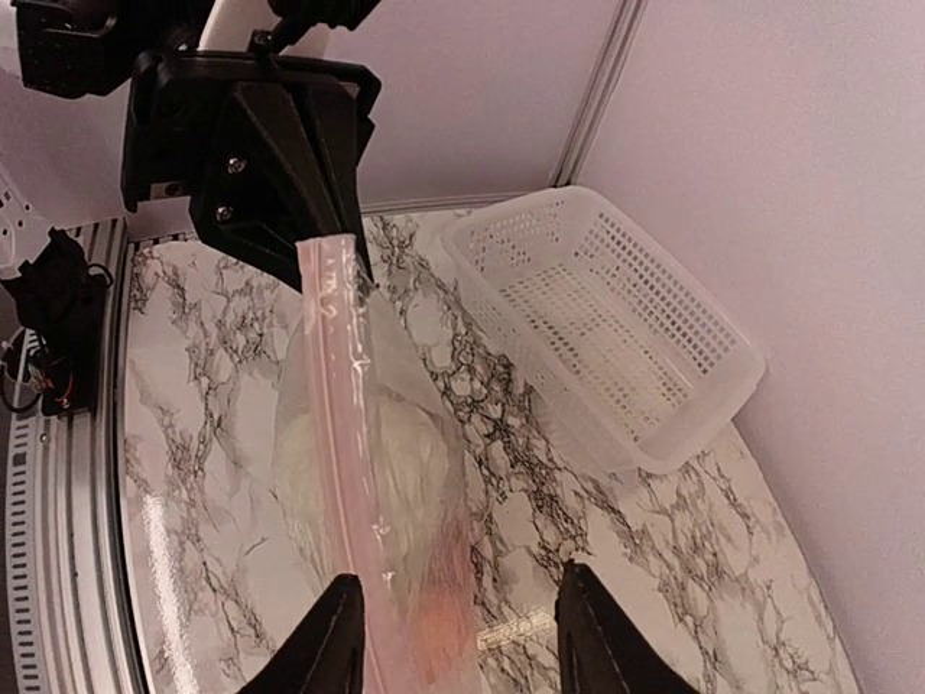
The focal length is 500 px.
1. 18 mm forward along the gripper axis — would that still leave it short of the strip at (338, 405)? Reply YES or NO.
YES
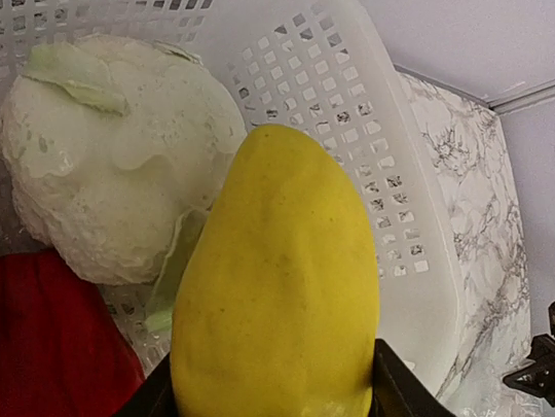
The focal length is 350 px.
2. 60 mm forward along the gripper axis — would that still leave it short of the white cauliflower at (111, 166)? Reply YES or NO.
NO
